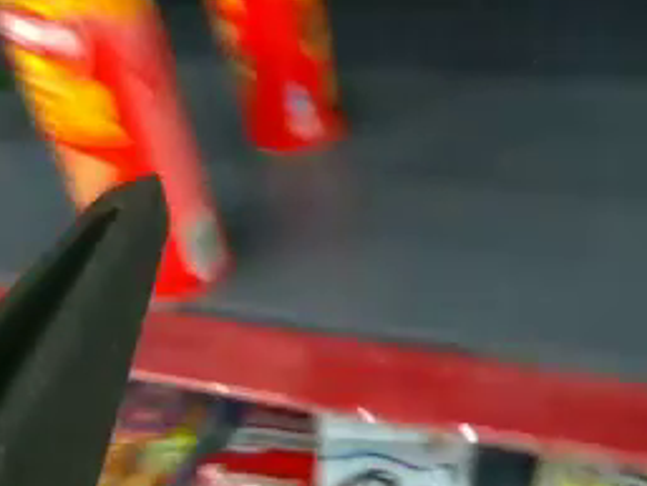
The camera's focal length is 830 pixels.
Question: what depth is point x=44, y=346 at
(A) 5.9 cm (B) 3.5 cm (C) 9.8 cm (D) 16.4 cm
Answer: C

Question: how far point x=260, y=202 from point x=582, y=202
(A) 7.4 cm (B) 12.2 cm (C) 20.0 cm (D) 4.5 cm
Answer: C

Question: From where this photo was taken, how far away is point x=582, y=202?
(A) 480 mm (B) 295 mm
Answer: A

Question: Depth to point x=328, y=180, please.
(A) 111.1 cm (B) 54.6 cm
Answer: B

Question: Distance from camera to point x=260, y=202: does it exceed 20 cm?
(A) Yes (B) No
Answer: A

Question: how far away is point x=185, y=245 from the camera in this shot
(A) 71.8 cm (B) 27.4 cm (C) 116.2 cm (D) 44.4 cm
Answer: D

